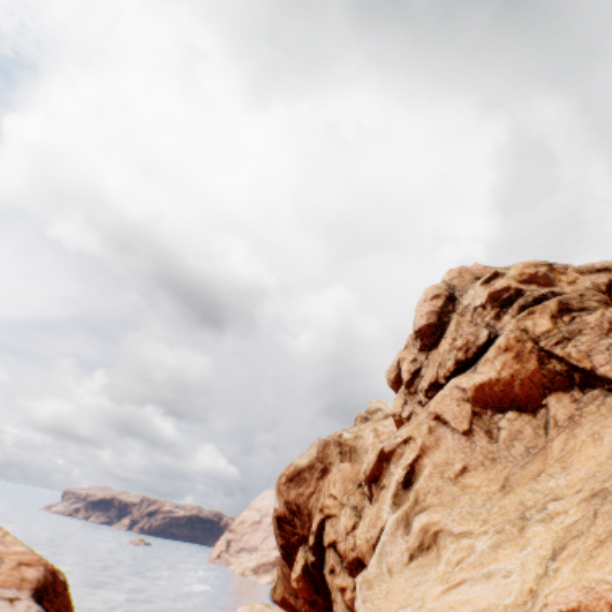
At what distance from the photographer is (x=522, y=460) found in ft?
64.8

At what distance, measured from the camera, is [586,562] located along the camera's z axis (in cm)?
1315

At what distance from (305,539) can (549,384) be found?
77.6 ft

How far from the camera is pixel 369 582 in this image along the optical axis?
16.5 meters

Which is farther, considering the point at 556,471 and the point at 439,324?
the point at 439,324

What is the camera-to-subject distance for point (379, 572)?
1680 centimetres

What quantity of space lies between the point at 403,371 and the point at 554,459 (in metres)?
10.6

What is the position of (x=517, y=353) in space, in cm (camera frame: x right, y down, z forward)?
(974, 226, 2253)

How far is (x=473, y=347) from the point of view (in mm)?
24725

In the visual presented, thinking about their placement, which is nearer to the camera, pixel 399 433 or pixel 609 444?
pixel 609 444

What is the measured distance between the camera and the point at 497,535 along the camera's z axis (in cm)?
1589

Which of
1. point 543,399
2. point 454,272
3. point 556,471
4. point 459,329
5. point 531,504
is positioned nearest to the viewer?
point 531,504

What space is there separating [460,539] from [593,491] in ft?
15.8

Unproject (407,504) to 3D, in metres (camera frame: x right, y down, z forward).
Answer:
(3.99, 7.75, 19.13)

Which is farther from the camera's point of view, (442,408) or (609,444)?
(442,408)

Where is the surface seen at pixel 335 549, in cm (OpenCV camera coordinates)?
(151, 1154, 2345)

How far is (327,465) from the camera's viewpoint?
37592mm

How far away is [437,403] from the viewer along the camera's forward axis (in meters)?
22.8

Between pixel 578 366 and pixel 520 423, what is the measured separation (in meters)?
3.80

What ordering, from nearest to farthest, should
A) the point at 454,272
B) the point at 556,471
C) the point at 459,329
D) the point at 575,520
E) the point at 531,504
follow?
1. the point at 575,520
2. the point at 531,504
3. the point at 556,471
4. the point at 459,329
5. the point at 454,272

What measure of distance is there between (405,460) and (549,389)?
7319mm

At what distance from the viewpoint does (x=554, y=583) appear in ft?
42.9

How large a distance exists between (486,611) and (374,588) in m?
4.04
